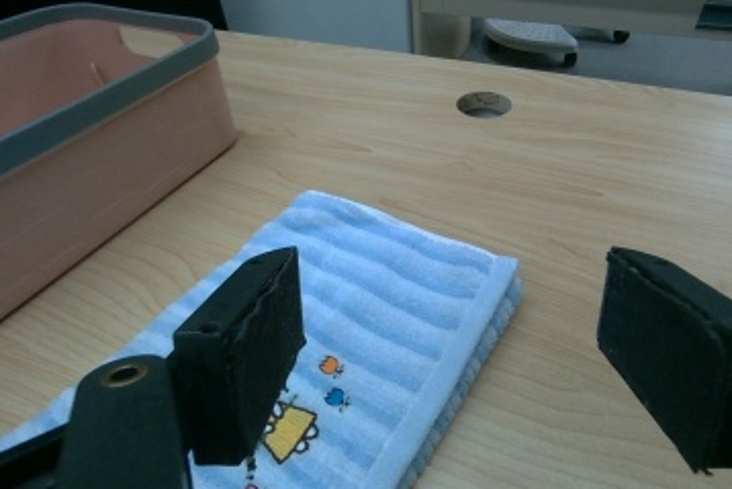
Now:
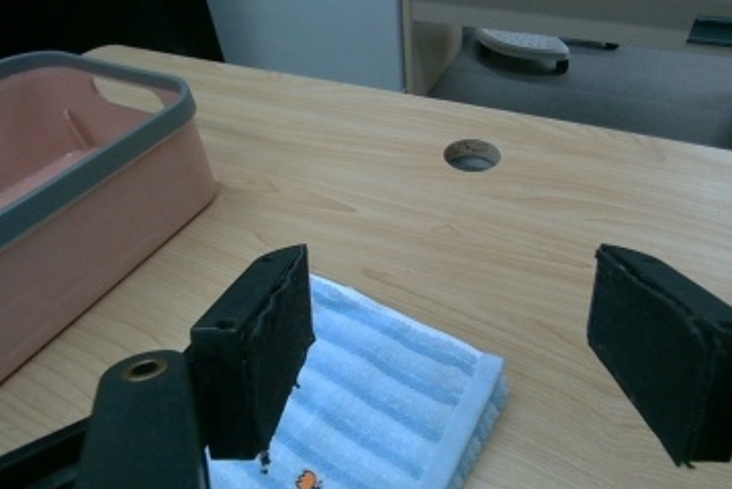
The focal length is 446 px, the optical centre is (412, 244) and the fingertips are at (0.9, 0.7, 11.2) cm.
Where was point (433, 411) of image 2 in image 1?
[450, 306]
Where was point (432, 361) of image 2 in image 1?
[448, 265]
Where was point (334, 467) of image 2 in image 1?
[355, 354]
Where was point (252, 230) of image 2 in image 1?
[272, 168]
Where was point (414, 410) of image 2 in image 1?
[431, 307]
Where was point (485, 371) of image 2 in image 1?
[501, 269]
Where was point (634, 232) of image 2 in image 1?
[644, 166]
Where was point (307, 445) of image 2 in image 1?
[329, 334]
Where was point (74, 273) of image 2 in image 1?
[106, 194]
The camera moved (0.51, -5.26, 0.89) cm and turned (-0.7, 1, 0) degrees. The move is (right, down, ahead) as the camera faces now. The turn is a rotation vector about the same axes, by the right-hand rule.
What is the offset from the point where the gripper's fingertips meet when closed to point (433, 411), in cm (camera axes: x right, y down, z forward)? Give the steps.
In image 1: (450, 306)
Lens distortion: small
Corrected for the turn = (450, 306) rotated by (0.7, -1, 0) degrees = (442, 300)
Shift in y = 300 - 411 = -111 px
Pixels from centre = 300 - 244 = 56 px
Depth = (focal length * move down - pixels from centre * move ahead) / shift = (446 * (-5.26) - 56 * 0.89) / (-111) = (-2345.96 - 49.84) / (-111) = -2395.8 / (-111) = 21.6 cm
Right of the camera = (x - centre x) * depth / focal length = (433 - 412) * 21.6 / 446 = 1.0 cm
Down from the camera = (y - centre y) * depth / focal length = (411 - 244) * 21.6 / 446 = 8.1 cm
From the fingertips = (right, down, depth) - fingertips = (1.0, 8.1, 21.6) - (0.9, 0.7, 11.2) = (0.1, 7.4, 10.4) cm
Between the fingers? no
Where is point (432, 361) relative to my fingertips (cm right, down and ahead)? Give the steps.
In image 1: (448, 265)
Lens distortion: small
Corrected for the turn = (448, 265) rotated by (0.7, -1, 0) degrees = (440, 260)
Shift in y = 260 - 361 = -101 px
Pixels from centre = 260 - 244 = 16 px
Depth = (focal length * move down - pixels from centre * move ahead) / shift = (446 * (-5.26) - 16 * 0.89) / (-101) = (-2345.96 - 14.24) / (-101) = -2360.2 / (-101) = 23.4 cm
Right of the camera = (x - centre x) * depth / focal length = (432 - 412) * 23.4 / 446 = 1.0 cm
Down from the camera = (y - centre y) * depth / focal length = (361 - 244) * 23.4 / 446 = 6.1 cm
From the fingertips = (right, down, depth) - fingertips = (1.0, 6.1, 23.4) - (0.9, 0.7, 11.2) = (0.1, 5.4, 12.2) cm
Between the fingers? no
